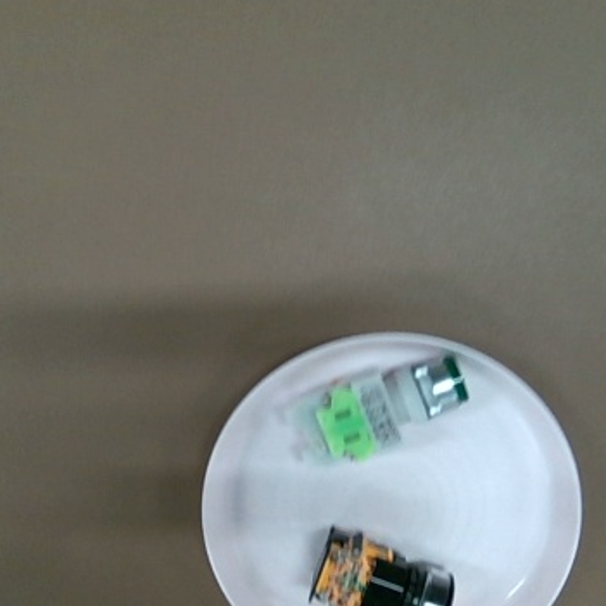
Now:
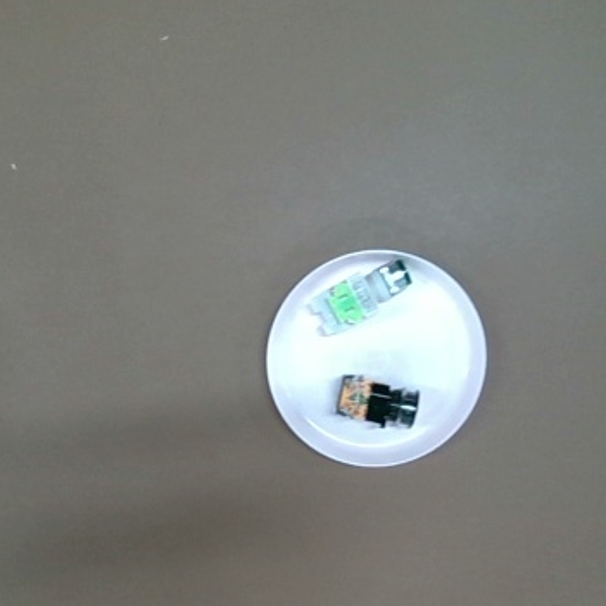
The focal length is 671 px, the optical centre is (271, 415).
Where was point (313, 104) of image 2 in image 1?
[322, 55]
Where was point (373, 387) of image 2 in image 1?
[376, 567]
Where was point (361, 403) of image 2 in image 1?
[352, 591]
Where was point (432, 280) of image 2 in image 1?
[501, 396]
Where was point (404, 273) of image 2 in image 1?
[457, 383]
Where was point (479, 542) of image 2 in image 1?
out of view
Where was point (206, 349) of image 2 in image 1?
[108, 460]
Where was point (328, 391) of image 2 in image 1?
[304, 547]
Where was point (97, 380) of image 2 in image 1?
out of view
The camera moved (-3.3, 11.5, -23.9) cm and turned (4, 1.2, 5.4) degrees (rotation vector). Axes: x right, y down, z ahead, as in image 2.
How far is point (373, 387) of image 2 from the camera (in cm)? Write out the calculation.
Match in image 1: (376, 567)
Lens distortion: small
Without the rotation = (376, 567) rotated by (-4, -1.2, -5.4) degrees = (380, 606)
Parallax in y = 606 − 387 = 219 px
Pixels from centre = 606 − 415 = 191 px
Depth = (focal length × move down − pixels from centre × move ahead) ÷ parallax = (671 × 11.5 − 191 × (-23.9)) ÷ 219 = (7716.5 − (-4564.9)) ÷ 219 = 12281.4 ÷ 219 = 56.1 cm
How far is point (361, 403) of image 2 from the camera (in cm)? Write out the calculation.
Match in image 1: (352, 591)
Lens distortion: small
Without the rotation = (352, 591) rotated by (-4, -1.2, -5.4) degrees = (358, 634)
Parallax in y = 634 − 403 = 231 px
Pixels from centre = 634 − 415 = 219 px
Depth = (focal length × move down − pixels from centre × move ahead) ÷ parallax = (671 × 11.5 − 219 × (-23.9)) ÷ 231 = (7716.5 − (-5234.1)) ÷ 231 = 12950.6 ÷ 231 = 56.1 cm
